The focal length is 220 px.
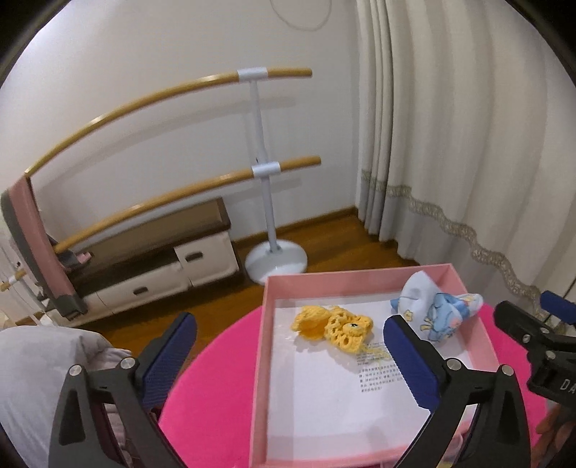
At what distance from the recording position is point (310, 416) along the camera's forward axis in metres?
0.197

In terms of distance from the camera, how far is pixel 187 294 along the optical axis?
1.277 metres

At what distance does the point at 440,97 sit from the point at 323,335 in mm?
1064

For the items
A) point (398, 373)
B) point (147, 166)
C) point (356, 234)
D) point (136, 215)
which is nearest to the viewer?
point (398, 373)

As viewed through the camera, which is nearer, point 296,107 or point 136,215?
point 136,215

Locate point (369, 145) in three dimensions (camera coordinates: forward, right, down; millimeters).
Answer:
(1184, 485, -639)

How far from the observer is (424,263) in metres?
1.164

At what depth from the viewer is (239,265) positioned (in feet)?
4.451

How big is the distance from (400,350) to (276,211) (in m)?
1.452

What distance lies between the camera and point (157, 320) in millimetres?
1138

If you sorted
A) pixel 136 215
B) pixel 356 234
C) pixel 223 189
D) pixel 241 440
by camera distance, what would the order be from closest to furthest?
1. pixel 241 440
2. pixel 136 215
3. pixel 223 189
4. pixel 356 234

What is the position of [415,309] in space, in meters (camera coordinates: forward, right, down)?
(0.246, 0.160, 0.073)

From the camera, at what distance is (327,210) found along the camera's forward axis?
5.453ft

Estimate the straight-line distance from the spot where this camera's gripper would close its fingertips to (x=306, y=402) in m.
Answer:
0.158

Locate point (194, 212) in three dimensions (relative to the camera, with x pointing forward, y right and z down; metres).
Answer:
(1.142, -0.513, -0.212)

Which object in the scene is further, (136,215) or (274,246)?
(274,246)

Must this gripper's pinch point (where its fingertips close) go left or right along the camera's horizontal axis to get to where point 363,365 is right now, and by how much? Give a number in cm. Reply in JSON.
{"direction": "right", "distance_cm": 9.0}

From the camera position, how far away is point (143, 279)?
966 mm

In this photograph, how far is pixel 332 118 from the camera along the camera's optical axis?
3.987ft

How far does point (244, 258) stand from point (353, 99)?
50.40 inches

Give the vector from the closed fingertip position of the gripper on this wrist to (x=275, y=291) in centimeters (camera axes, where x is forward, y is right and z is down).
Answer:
(18.9, -1.9, 2.3)

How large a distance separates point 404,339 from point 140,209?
1024mm

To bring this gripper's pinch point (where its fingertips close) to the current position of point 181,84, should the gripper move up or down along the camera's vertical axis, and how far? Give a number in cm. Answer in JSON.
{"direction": "up", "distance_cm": 67.0}

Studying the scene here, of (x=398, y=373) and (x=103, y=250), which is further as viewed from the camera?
(x=103, y=250)

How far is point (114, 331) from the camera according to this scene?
1050 millimetres

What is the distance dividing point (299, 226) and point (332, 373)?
144.2cm

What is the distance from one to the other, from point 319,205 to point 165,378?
63.25 inches
